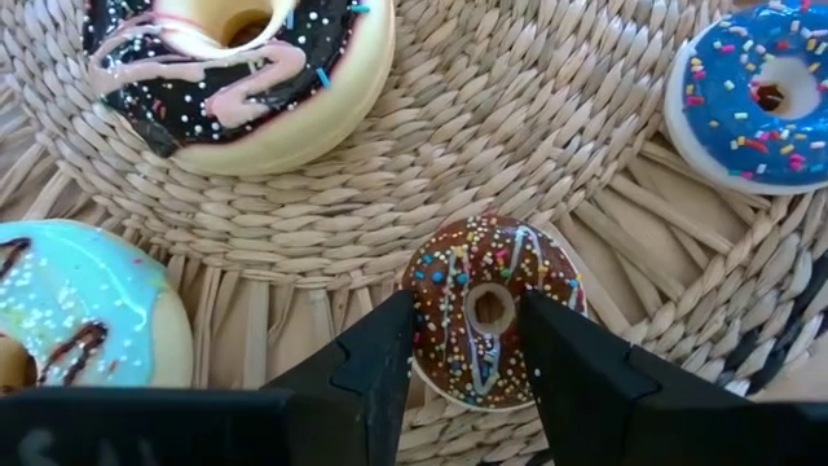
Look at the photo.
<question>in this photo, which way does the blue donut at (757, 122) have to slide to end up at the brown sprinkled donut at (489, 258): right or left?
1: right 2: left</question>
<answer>2: left</answer>
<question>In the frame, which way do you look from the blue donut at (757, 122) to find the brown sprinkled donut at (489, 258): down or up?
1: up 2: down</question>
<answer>2: down</answer>
